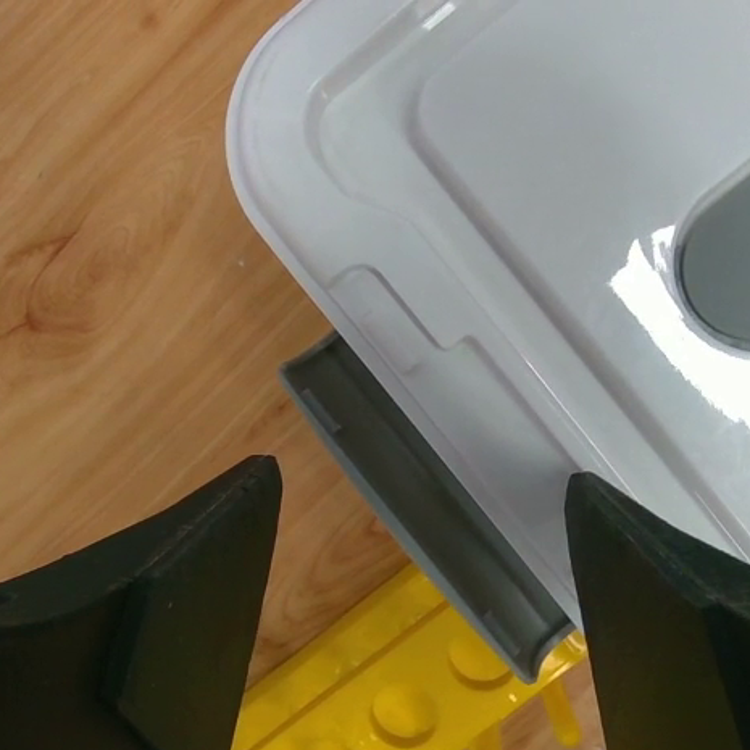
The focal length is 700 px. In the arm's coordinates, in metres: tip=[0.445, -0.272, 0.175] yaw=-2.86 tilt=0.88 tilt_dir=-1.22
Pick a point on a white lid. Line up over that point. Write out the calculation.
White lid: pixel (489, 145)
Where the gripper would land: (428, 470)
Offset right in the image ~ 0.013 m
Offset up in the image ~ 0.069 m
Image right, in the arm's axes = (cos(yaw), sin(yaw)) = (cos(-2.86), sin(-2.86)) = (-0.961, -0.278)
Image up, in the arm's axes = (-sin(yaw), cos(yaw)) = (0.278, -0.961)
Move = offset right * image right + offset up * image up = 0.013 * (-0.961, -0.278) + 0.069 * (0.278, -0.961) = (0.007, -0.070) m
New position = tip + move = (0.445, -0.272) + (0.007, -0.070) = (0.452, -0.342) m
Distance to move = sqrt(0.007**2 + (-0.070)**2) = 0.070 m
Lined up before the move (within 0.02 m)? 0.070 >= 0.02, so no
